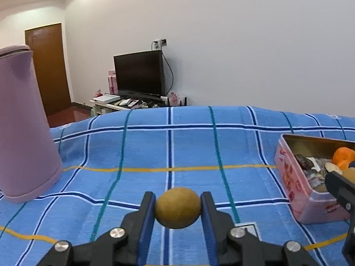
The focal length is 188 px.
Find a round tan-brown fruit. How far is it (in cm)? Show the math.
Position in the image: (178, 207)
Endpoints: (178, 187), (178, 229)
Size in pixels = 229 - 187 = 42 px
True size ≈ 2.5 cm
Depth = focal length · true size / size in pixels = 188 · 2.5 / 42 = 11.2 cm
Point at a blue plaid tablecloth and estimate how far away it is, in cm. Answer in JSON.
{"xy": [128, 151], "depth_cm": 30.2}
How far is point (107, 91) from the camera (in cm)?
261.6
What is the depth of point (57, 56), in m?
3.19
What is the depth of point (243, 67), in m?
1.23
